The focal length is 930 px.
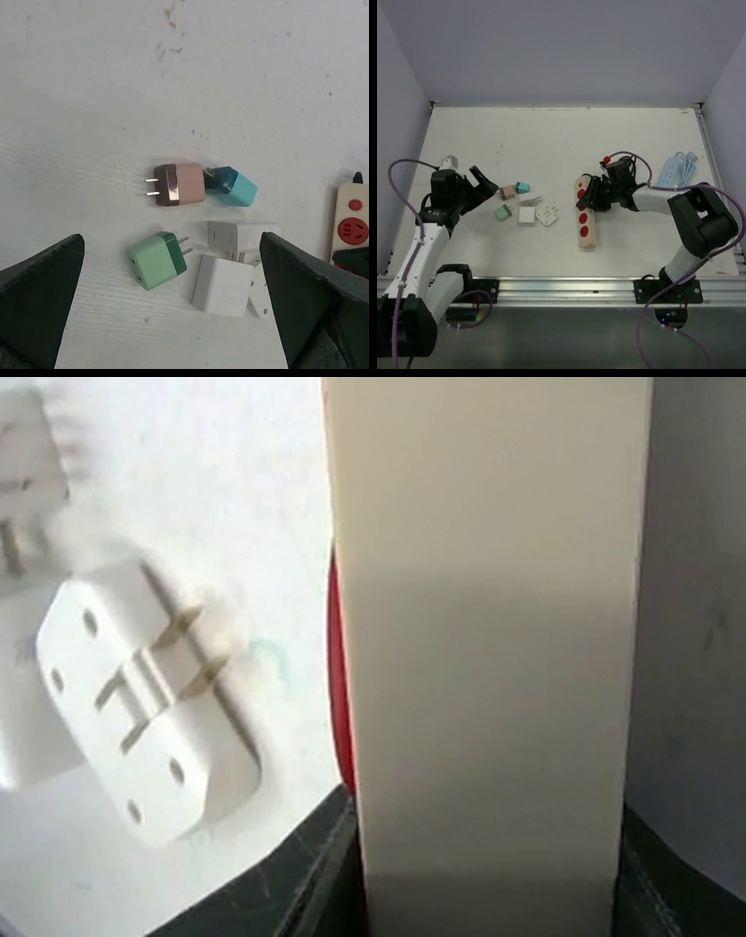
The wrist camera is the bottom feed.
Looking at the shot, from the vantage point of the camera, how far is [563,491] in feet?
0.250

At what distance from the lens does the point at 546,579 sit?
0.079 metres

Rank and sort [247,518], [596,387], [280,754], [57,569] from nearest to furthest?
[596,387], [247,518], [280,754], [57,569]

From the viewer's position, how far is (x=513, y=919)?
9.4 centimetres

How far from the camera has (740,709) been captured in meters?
0.118

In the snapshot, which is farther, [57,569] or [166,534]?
[57,569]

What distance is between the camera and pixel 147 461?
0.661 feet

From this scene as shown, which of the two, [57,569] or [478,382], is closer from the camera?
[478,382]

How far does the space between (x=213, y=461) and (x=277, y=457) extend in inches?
0.81

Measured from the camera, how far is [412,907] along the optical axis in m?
0.096

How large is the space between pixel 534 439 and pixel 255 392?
0.325 ft

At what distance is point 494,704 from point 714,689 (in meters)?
0.050

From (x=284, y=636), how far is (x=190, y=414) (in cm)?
4.5

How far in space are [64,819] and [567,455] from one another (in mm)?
288

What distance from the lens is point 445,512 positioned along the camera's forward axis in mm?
78

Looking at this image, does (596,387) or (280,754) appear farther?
(280,754)

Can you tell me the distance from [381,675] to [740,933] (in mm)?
41

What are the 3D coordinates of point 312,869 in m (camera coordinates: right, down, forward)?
(-0.007, 0.024, 0.106)

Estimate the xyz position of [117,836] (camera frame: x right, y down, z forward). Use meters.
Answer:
(-0.078, 0.055, 0.296)

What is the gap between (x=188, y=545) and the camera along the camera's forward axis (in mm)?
199

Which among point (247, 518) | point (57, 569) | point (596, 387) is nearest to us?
point (596, 387)

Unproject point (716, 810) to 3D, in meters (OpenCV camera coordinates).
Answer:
(0.049, 0.022, 0.127)

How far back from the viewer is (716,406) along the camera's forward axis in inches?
4.19
